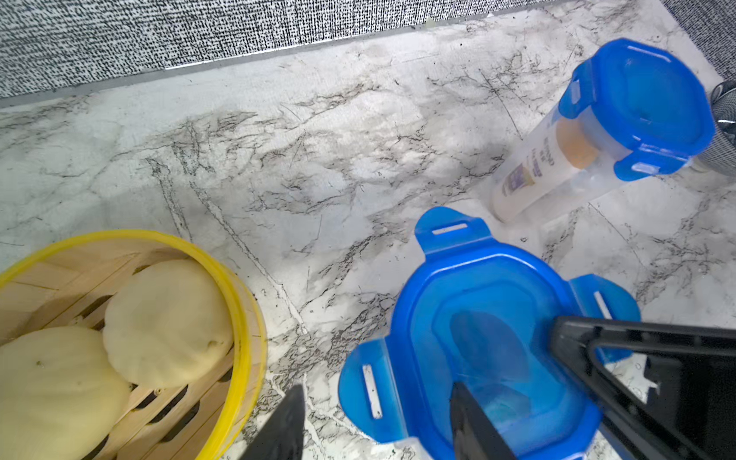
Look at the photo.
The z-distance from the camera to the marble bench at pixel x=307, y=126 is 297 mm.
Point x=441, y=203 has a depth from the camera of 291 mm.
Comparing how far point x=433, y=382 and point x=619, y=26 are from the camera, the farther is point x=619, y=26.
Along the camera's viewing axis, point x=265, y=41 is 330 mm out.
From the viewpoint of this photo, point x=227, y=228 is 254 mm away.
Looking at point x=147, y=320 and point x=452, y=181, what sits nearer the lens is point x=147, y=320.
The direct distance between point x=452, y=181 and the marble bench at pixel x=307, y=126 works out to 159 mm.
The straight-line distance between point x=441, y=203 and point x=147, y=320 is 248 mm.
